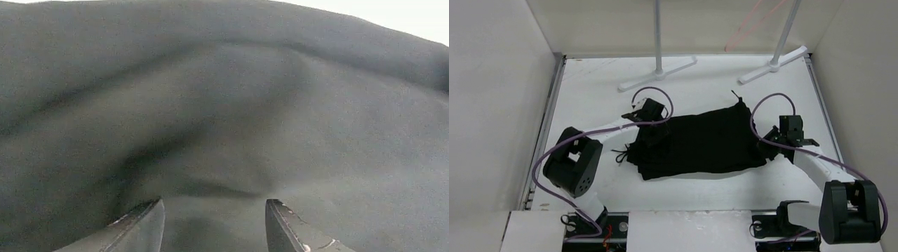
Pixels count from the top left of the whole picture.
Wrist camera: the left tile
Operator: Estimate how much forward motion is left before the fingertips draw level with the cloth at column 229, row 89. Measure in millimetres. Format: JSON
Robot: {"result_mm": 34}
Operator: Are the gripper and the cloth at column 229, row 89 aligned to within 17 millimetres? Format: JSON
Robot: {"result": false}
